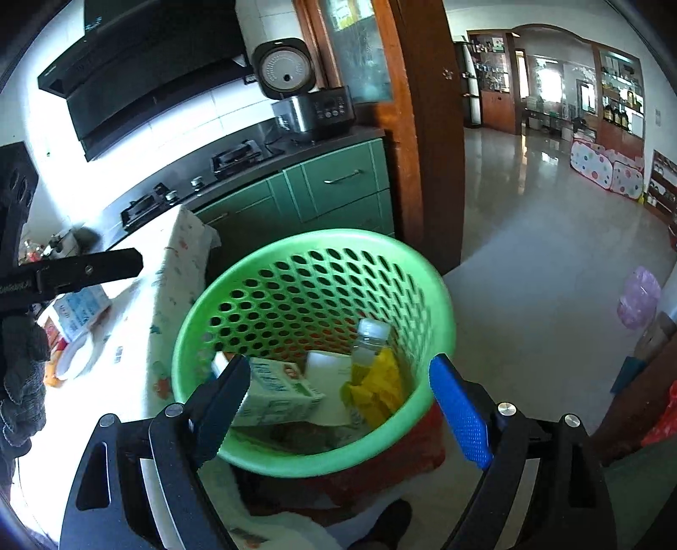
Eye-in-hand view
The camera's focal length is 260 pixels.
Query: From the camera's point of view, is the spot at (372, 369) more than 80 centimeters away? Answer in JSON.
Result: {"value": false}
